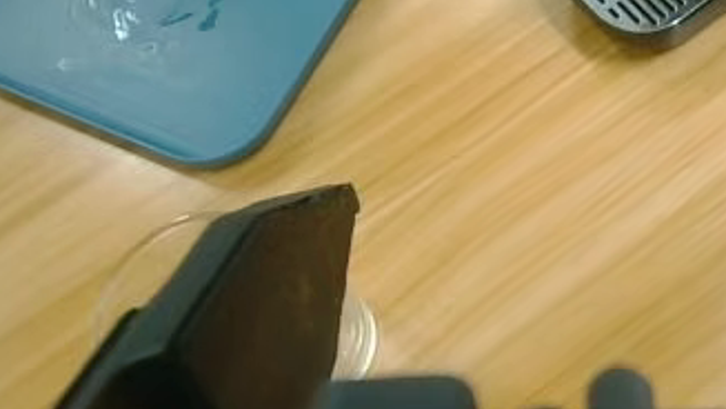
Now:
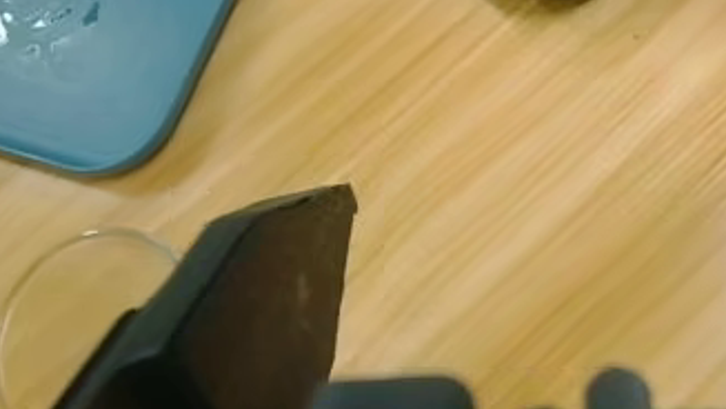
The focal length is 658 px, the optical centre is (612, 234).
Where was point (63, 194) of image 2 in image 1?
[162, 181]
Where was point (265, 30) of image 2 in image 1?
[365, 50]
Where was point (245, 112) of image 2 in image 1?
[339, 123]
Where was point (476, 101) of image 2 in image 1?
[552, 133]
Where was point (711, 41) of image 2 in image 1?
out of view
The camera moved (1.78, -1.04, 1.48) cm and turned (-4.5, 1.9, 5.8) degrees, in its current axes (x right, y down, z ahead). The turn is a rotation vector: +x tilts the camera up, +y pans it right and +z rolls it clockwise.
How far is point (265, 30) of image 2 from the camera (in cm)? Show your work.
In image 1: (365, 50)
Lens distortion: small
Without the rotation = (365, 50) rotated by (4.5, -1.9, -5.8) degrees = (313, 18)
Shift in x = 313 - 265 = 48 px
Pixels from centre = 313 - 612 = -299 px
Depth = (focal length * move right - pixels from centre * move ahead) / shift = (658 * 1.78 - (-299) * 1.48) / 48 = (1171.24 - (-442.52)) / 48 = 1613.76 / 48 = 33.6 cm
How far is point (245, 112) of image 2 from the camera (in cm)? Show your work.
In image 1: (339, 123)
Lens distortion: small
Without the rotation = (339, 123) rotated by (4.5, -1.9, -5.8) degrees = (296, 97)
Shift in x = 296 - 245 = 51 px
Pixels from centre = 296 - 612 = -316 px
Depth = (focal length * move right - pixels from centre * move ahead) / shift = (658 * 1.78 - (-316) * 1.48) / 51 = (1171.24 - (-467.68)) / 51 = 1638.92 / 51 = 32.1 cm
